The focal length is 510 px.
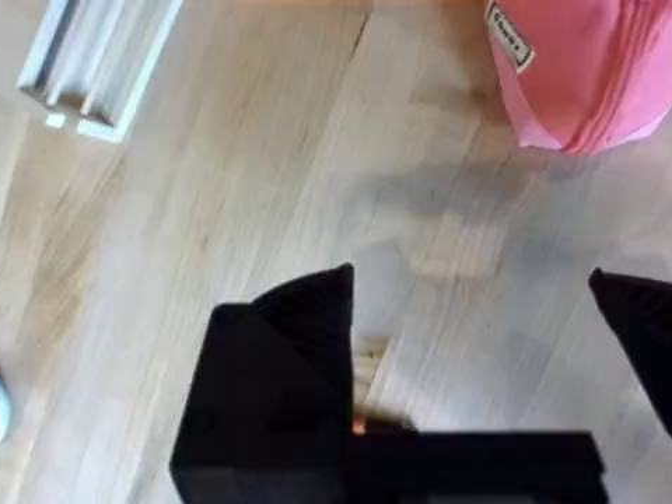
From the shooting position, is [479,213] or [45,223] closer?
[479,213]

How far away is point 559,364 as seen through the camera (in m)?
0.292

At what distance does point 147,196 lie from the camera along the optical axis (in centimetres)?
37.6

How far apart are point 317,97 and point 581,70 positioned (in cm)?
16.5

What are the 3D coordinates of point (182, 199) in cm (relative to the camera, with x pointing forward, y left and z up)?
(36.7, 10.9, 3.7)

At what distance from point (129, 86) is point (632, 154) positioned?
0.333 m

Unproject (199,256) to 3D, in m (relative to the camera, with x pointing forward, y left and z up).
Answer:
(0.363, 0.096, -0.004)

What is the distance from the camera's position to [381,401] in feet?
1.063

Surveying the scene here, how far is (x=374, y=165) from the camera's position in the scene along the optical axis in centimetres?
32.6

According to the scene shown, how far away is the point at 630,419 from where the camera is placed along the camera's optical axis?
0.281m

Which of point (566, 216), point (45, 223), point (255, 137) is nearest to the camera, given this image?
point (566, 216)

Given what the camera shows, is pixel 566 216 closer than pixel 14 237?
Yes

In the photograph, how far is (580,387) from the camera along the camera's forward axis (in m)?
0.289

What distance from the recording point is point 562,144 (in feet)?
0.867

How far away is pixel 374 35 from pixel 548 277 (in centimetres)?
18.6

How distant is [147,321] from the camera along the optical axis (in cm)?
37.6

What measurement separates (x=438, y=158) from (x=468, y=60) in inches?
2.42

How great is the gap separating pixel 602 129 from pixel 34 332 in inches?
16.49

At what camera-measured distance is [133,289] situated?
1.246 feet

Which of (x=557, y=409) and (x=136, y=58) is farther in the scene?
(x=136, y=58)

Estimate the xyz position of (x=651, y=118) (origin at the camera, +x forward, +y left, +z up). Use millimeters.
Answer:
(258, -163, 69)

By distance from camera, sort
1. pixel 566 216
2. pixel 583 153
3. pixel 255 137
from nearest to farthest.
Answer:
pixel 583 153 < pixel 566 216 < pixel 255 137

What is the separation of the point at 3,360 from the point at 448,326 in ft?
1.160
